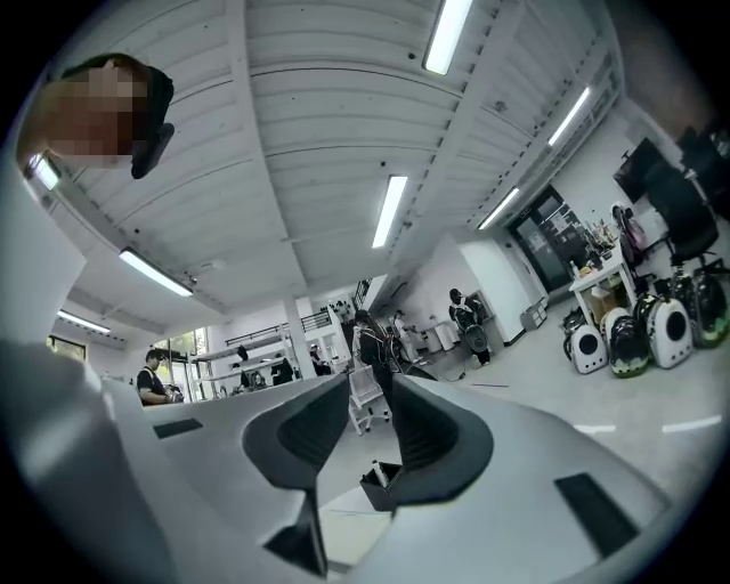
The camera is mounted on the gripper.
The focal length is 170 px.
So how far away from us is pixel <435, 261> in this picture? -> Estimated at 422.2 cm.
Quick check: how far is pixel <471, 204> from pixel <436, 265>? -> They're about 167.4 cm apart.
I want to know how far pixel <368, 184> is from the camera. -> Pixel <368, 184> sits about 197.4 cm away.
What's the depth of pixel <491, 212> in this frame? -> Estimated at 296.1 cm.
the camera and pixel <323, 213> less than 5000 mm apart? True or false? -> True.
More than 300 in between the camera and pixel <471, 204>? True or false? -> False.
